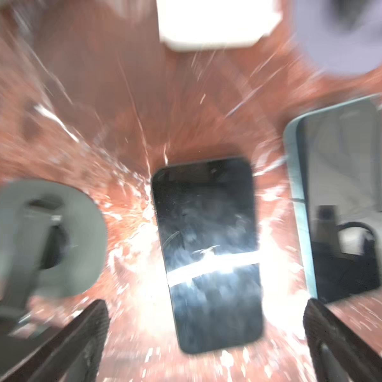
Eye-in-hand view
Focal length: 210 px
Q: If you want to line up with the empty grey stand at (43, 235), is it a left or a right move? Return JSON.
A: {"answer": "left"}
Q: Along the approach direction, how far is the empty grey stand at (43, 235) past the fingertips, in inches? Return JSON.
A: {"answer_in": 1.9}
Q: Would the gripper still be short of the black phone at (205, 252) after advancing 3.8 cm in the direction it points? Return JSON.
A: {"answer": true}
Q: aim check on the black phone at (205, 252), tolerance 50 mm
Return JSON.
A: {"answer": true}
